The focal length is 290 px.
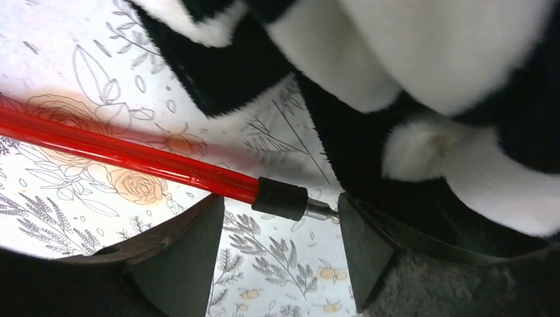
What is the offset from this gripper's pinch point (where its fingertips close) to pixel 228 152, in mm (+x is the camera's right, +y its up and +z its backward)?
(-27, 23, 3)

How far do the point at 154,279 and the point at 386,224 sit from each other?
2.85 inches

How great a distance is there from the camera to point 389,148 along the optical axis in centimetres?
12.2

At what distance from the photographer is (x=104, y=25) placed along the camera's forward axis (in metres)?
0.11

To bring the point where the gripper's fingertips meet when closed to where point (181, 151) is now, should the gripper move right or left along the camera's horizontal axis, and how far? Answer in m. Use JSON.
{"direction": "left", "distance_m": 0.051}

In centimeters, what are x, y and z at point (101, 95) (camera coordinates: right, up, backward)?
(-8.2, 3.0, -12.7)

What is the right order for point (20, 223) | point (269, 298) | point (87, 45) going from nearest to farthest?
1. point (87, 45)
2. point (20, 223)
3. point (269, 298)

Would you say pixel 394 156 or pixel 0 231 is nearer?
pixel 394 156

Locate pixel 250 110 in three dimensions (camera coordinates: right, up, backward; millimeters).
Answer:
(-15, 24, -134)

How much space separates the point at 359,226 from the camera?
10.8cm

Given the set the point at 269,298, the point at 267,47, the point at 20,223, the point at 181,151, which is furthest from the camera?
the point at 269,298

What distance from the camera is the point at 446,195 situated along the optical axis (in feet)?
0.39

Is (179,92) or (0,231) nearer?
(179,92)

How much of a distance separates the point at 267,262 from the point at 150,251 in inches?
5.33

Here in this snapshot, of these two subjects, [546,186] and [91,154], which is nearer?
[546,186]

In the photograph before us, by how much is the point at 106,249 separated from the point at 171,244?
1.8 centimetres

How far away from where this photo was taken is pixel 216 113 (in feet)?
0.38

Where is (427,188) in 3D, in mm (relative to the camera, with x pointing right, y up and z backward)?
(63, -12, -124)

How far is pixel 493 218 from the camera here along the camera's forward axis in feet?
0.30

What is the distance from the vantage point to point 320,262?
0.20 meters

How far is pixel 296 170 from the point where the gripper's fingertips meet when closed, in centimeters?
1.7

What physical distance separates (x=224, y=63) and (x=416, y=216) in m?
0.11

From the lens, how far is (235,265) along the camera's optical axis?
19.7 cm

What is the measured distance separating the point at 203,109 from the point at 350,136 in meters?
0.06

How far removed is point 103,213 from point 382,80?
0.17 metres

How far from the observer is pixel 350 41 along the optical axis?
6.7 cm

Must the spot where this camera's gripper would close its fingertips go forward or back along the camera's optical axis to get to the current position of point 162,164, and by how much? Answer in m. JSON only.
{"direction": "back", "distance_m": 0.019}
